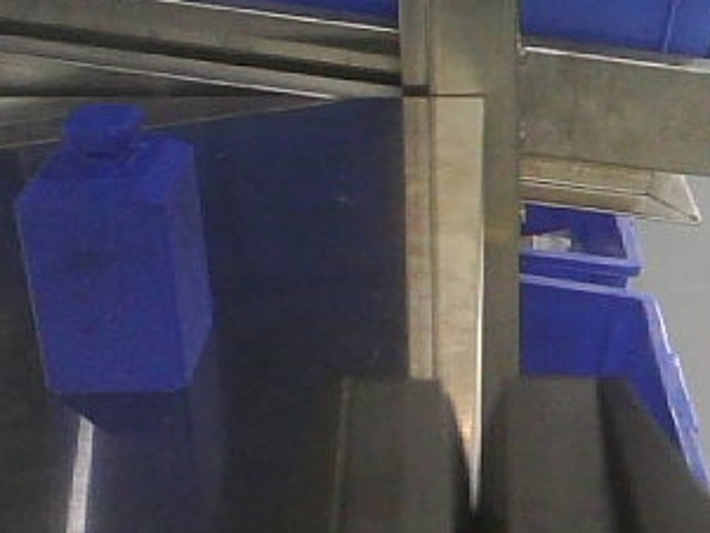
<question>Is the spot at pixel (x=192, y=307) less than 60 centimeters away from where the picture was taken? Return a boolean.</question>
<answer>True</answer>
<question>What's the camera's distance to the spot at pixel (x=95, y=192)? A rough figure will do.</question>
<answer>Approximately 36 centimeters.</answer>
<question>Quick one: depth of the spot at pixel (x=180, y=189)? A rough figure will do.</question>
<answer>Approximately 38 centimeters.</answer>
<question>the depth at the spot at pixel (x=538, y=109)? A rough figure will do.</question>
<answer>Approximately 67 centimeters.</answer>
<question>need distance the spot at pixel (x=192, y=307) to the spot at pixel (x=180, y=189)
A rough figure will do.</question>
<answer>Approximately 4 centimeters.</answer>
